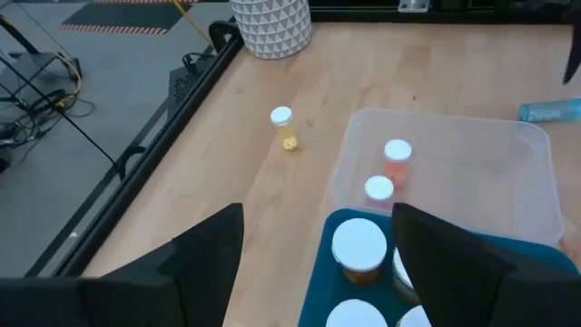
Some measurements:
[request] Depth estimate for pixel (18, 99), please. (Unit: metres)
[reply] approx. 2.28 meters
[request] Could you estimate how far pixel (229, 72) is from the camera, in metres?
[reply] approx. 0.54 meters
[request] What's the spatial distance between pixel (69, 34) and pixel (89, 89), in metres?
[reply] approx. 1.13 meters
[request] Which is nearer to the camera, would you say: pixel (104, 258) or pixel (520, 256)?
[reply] pixel (520, 256)
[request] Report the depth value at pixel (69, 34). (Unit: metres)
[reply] approx. 2.84 meters
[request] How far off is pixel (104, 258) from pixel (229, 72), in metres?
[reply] approx. 0.36 meters
